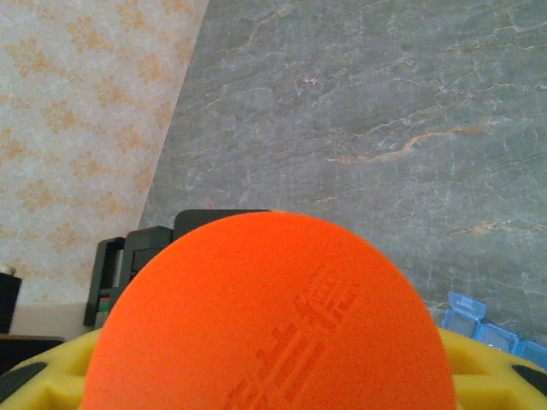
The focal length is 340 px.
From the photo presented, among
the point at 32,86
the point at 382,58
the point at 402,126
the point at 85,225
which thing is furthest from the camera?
the point at 85,225

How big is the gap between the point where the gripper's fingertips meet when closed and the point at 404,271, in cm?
29.3

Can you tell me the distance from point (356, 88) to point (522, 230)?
238mm

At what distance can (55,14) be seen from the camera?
518 mm

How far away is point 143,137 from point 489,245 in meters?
0.627

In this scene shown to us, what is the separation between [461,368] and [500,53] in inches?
14.61

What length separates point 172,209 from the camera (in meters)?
0.594

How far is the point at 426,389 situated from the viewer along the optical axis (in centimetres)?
4.8

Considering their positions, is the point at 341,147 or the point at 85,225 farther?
the point at 85,225

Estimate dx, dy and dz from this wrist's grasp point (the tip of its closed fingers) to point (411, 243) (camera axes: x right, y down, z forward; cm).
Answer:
(14.1, 0.8, 25.7)

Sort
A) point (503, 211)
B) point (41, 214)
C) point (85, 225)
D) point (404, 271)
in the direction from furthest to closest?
point (85, 225)
point (41, 214)
point (404, 271)
point (503, 211)

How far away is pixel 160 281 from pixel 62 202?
0.663m

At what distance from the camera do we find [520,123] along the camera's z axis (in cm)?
30.9

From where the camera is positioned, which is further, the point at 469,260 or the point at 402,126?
the point at 402,126

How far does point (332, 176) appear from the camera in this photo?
417 mm

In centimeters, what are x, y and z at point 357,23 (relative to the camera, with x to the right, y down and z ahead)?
(10.4, -23.1, 42.9)

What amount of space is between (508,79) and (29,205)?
0.704 metres

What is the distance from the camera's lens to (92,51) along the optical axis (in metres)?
0.571

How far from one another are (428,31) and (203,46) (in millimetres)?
399

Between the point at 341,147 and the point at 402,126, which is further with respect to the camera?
the point at 341,147

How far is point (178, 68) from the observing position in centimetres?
69.6

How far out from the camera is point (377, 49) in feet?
1.334

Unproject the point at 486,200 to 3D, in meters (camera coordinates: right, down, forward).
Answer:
(0.200, -0.002, 0.316)

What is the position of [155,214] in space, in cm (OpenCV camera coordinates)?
(-22.7, 2.4, 62.2)

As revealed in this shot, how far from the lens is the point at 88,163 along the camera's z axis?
2.027 ft

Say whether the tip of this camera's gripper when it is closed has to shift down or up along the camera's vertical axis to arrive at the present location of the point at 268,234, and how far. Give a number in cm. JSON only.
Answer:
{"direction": "up", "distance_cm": 2.9}

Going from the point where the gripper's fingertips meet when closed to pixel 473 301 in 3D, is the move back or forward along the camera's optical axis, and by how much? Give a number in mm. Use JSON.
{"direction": "forward", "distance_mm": 167}
